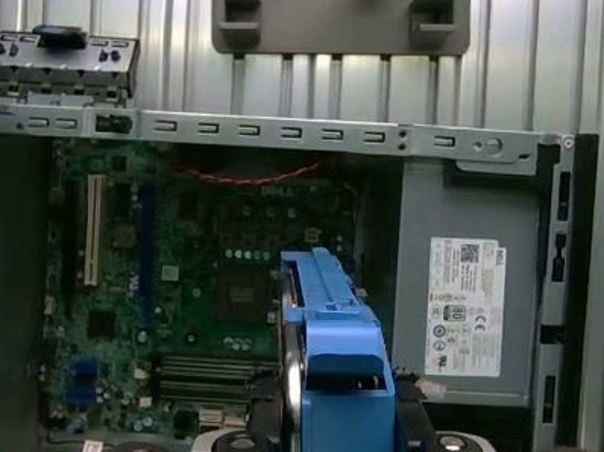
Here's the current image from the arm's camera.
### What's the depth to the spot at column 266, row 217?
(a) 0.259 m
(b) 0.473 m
(b)

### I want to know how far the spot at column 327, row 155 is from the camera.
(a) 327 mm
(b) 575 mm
(a)

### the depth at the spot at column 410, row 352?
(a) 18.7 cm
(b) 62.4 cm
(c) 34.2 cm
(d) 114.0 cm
(c)

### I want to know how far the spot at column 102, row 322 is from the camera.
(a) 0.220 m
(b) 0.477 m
(b)

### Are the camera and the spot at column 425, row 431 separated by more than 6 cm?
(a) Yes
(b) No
(a)

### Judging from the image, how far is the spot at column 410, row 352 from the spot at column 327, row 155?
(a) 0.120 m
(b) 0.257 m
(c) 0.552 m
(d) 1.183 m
(a)

